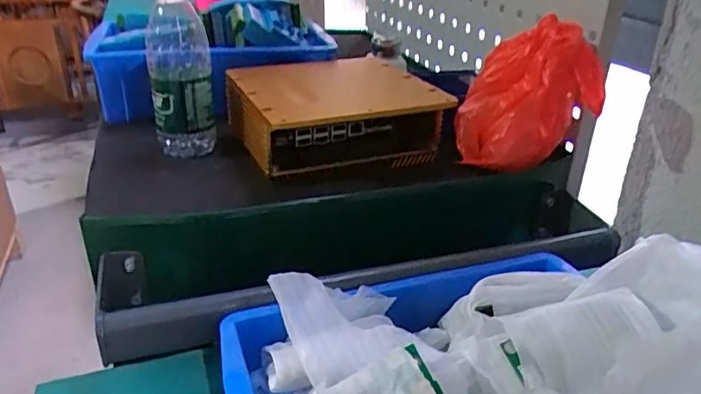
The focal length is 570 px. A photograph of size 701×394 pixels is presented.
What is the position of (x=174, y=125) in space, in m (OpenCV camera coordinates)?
(-0.172, -0.070, 0.555)

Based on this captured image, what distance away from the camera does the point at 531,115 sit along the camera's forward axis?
0.517 metres

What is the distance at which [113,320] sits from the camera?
0.401 m

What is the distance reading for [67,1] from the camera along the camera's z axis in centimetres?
240.1

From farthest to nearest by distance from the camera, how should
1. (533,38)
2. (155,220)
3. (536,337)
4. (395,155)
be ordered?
(395,155)
(533,38)
(155,220)
(536,337)

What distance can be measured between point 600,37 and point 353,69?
250 millimetres

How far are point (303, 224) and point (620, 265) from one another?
0.259 m

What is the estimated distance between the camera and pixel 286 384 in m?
0.351

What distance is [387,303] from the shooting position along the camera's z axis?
41.6cm

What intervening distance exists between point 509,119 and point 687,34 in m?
0.181

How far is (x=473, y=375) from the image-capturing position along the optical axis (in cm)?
34.6

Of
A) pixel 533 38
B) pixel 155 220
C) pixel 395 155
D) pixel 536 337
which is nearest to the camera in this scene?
pixel 536 337

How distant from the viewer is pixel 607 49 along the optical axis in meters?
0.525

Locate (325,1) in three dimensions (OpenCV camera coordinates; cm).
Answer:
(-5.6, -44.5, 128.3)

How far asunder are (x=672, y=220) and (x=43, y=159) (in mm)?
2575

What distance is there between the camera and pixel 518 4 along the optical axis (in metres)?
0.612

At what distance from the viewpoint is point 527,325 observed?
0.338 metres

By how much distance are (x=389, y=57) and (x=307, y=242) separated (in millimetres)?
304

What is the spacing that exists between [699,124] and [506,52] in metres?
0.188

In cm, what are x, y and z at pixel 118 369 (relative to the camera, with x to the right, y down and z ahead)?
(-19.7, 14.7, 48.1)

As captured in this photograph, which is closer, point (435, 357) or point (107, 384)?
point (435, 357)

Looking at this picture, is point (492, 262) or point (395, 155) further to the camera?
point (395, 155)

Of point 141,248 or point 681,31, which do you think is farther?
point 681,31
